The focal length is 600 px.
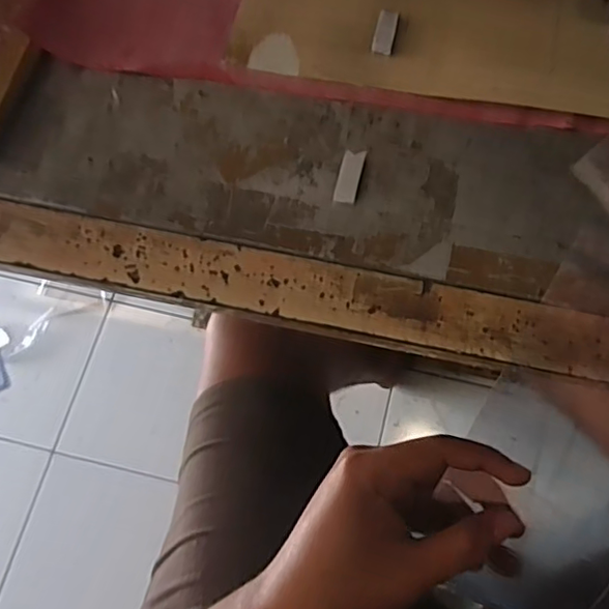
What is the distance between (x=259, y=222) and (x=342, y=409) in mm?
910

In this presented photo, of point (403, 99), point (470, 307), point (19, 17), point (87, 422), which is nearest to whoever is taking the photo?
point (470, 307)

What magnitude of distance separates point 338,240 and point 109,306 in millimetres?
1092

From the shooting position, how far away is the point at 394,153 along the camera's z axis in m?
0.337

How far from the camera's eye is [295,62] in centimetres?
36.0

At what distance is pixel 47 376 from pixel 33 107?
1054 millimetres

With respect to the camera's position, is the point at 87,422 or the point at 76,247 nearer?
the point at 76,247

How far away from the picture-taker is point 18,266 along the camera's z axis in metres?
0.363

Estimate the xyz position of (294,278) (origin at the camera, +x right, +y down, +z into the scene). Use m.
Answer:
(-0.003, -0.016, 0.334)

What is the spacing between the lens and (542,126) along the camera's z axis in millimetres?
326

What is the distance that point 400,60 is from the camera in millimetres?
347

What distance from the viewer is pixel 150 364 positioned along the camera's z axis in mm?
1302

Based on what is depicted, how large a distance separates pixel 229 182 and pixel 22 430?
1.134 metres

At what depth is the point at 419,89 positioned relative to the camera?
343mm

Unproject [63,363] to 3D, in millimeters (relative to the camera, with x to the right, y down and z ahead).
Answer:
(-476, 111, 1335)

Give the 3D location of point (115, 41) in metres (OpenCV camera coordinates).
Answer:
(-0.113, -0.163, 0.377)

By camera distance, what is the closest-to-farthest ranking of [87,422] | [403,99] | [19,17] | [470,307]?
[470,307]
[403,99]
[19,17]
[87,422]

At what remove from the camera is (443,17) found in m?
0.350

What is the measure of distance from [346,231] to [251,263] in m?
0.056

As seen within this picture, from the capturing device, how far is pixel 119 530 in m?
1.302

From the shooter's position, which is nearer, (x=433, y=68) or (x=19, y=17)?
(x=433, y=68)

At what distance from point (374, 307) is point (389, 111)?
0.119 meters
